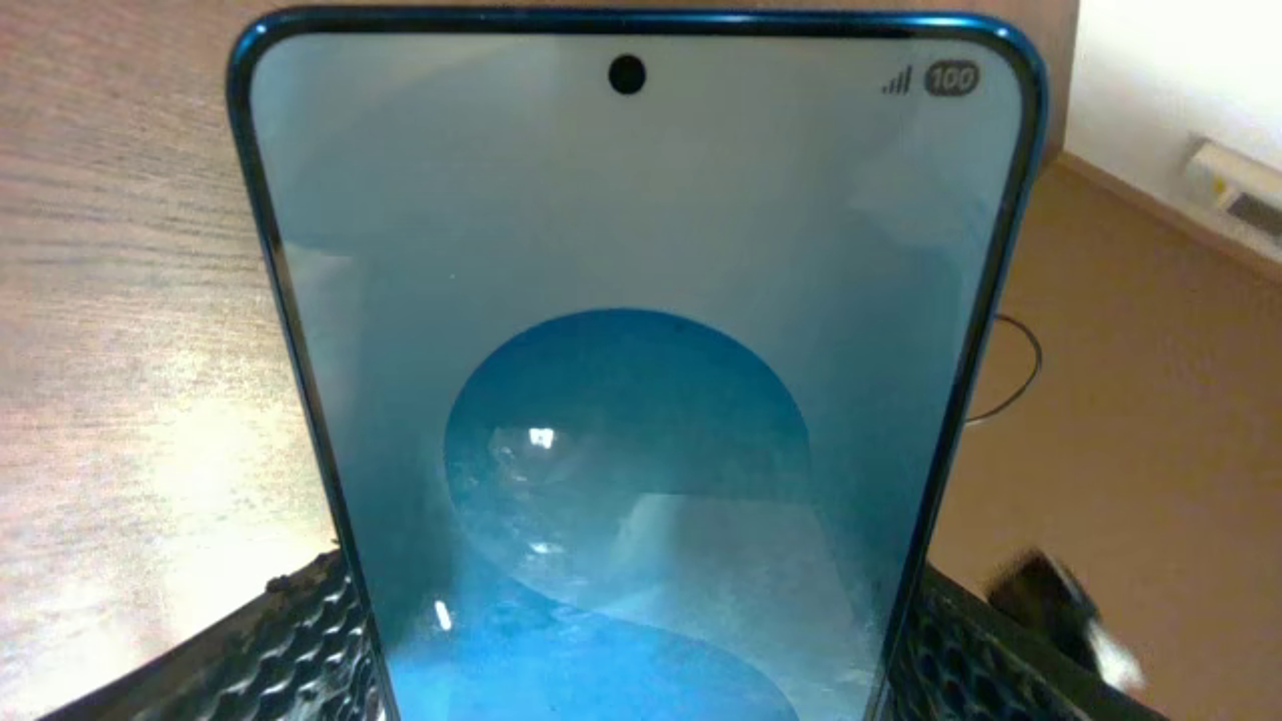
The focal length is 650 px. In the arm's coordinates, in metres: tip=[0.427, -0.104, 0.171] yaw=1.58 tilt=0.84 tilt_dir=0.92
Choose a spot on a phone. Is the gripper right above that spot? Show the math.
Phone: pixel (637, 223)
Where the gripper would land: (635, 591)
Gap right in the picture ~ 0.013 m
Gap up in the picture ~ 0.052 m
Picture right, in the arm's axes = (cos(yaw), sin(yaw)) = (cos(1.58), sin(1.58)) = (-0.009, 1.000)
Picture up, in the arm's axes = (-sin(yaw), cos(yaw)) = (-1.000, -0.009)
Move = gap right * picture right + gap up * picture up = 0.013 * (-0.009, 1.000) + 0.052 * (-1.000, -0.009) = (-0.052, 0.013) m
Target = tip + move = (0.427, -0.104) + (-0.052, 0.013) = (0.375, -0.091) m
Distance to move = sqrt((-0.052)**2 + 0.013**2) = 0.054 m
Lined up (within 0.02 m)? 0.054 >= 0.02, so no
